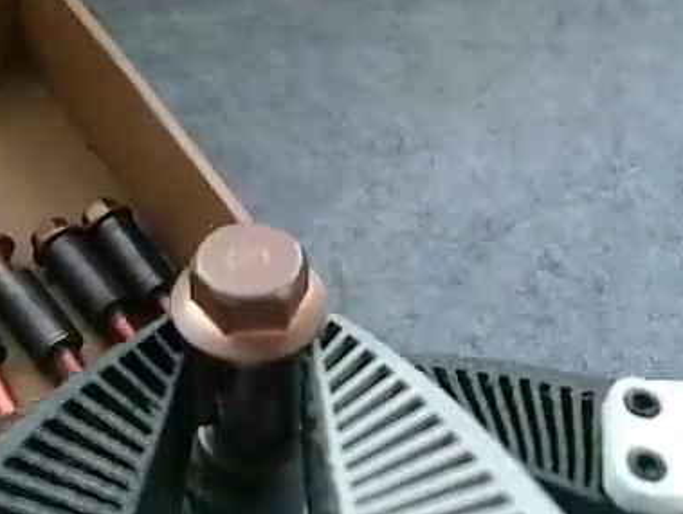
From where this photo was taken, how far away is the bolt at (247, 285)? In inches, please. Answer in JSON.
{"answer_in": 4.2}
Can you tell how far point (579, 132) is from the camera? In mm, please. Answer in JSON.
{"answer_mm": 393}
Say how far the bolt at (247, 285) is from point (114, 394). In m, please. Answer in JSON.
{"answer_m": 0.022}
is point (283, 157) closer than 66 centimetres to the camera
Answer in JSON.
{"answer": true}
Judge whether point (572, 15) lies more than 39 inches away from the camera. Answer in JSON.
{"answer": false}
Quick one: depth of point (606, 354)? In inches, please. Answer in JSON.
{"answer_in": 12.9}
